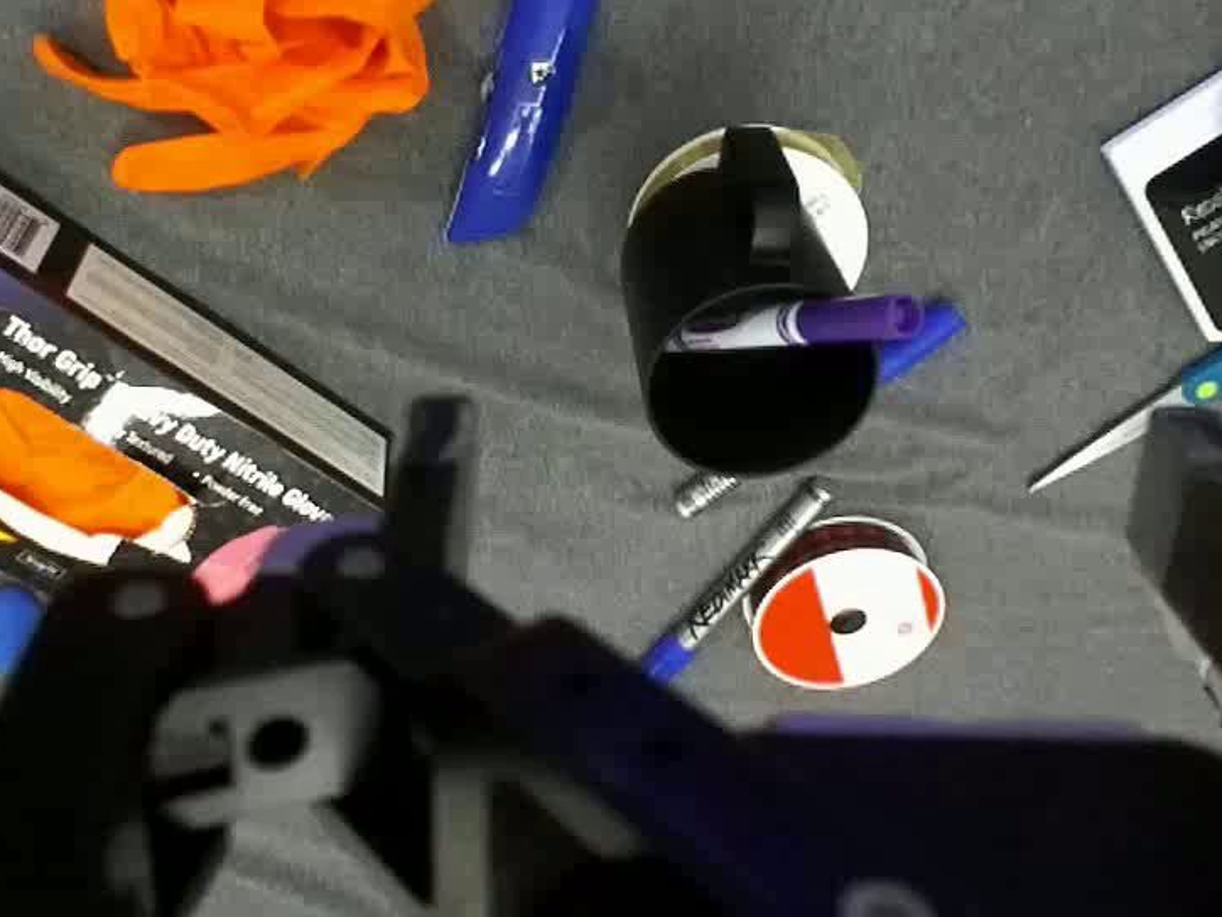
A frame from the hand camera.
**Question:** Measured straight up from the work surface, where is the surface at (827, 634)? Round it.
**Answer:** Approx. 2 centimeters

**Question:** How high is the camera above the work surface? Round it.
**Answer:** Approx. 47 centimeters

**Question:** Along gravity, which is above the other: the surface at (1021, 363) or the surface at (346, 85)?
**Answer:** The surface at (346, 85)

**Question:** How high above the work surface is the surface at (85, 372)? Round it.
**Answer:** Approx. 6 centimeters

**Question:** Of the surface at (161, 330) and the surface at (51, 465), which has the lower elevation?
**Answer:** The surface at (161, 330)

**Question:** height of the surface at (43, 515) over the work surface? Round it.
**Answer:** Approx. 6 centimeters

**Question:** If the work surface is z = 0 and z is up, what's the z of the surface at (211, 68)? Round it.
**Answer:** Approx. 5 centimeters

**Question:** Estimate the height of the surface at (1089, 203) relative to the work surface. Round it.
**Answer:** Approx. 0 centimeters

